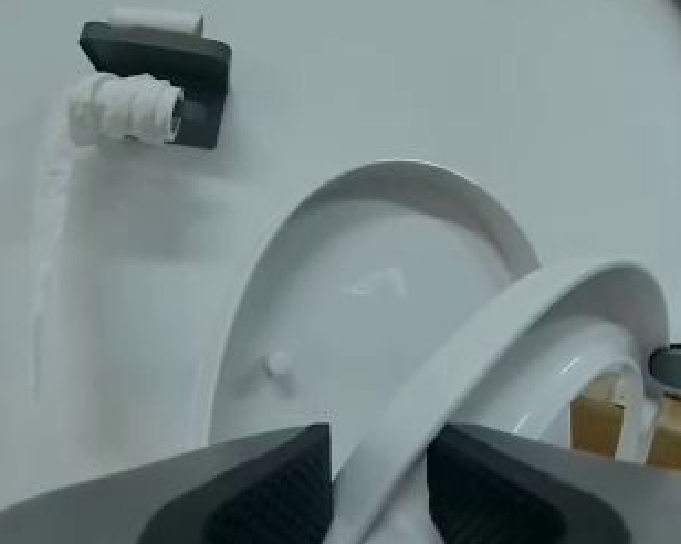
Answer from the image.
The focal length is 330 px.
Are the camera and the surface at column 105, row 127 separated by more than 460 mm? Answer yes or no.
No.
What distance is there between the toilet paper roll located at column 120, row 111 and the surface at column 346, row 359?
306 mm.
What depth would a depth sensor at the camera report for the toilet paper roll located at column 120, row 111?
274 mm.
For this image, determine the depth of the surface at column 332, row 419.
237 mm.
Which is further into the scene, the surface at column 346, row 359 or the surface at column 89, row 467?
The surface at column 89, row 467.
